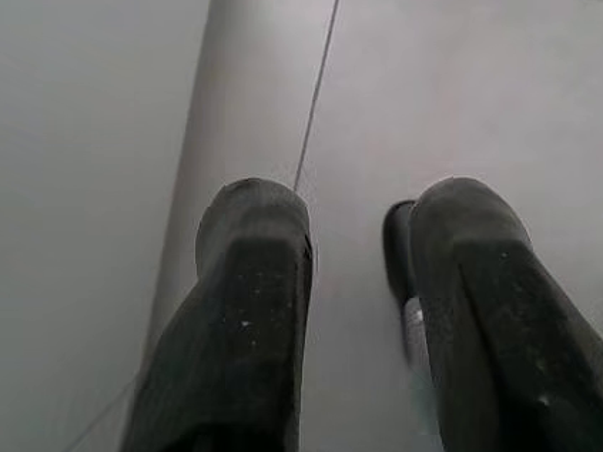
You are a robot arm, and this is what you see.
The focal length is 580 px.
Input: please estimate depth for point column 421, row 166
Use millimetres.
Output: 654 millimetres
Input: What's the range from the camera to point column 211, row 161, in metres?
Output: 0.675 metres
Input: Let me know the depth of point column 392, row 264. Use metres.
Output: 0.662 metres
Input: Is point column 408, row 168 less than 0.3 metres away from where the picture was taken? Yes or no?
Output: no
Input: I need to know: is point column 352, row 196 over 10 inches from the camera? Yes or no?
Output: yes
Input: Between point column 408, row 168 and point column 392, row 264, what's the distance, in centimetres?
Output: 11.0 centimetres
